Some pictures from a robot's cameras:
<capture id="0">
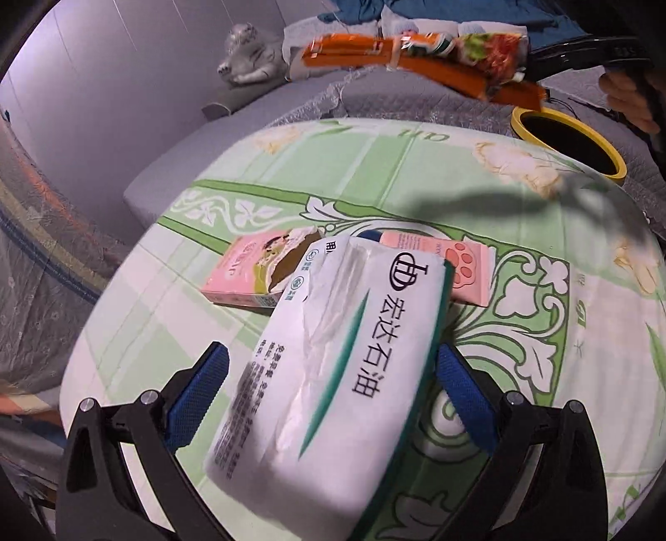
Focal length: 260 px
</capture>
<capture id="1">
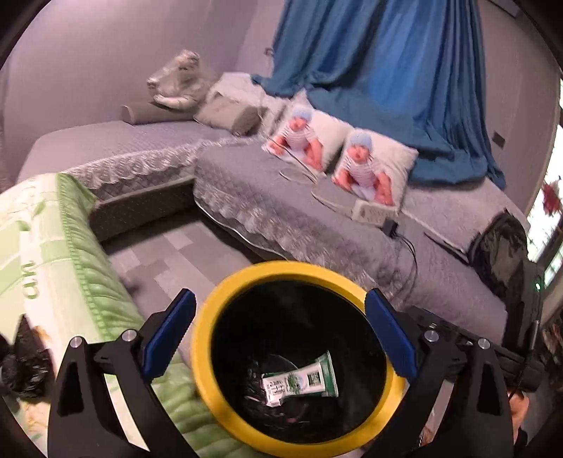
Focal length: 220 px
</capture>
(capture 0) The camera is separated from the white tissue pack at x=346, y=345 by 102 millimetres.
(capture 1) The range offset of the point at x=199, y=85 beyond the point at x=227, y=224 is 445 millimetres.
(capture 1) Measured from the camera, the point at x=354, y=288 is 316 millimetres away.
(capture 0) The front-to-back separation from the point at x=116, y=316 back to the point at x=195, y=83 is 965 millimetres.
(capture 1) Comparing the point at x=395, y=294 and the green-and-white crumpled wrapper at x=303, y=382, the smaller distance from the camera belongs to the green-and-white crumpled wrapper at x=303, y=382.
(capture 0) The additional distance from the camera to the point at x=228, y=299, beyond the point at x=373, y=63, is 83 millimetres.
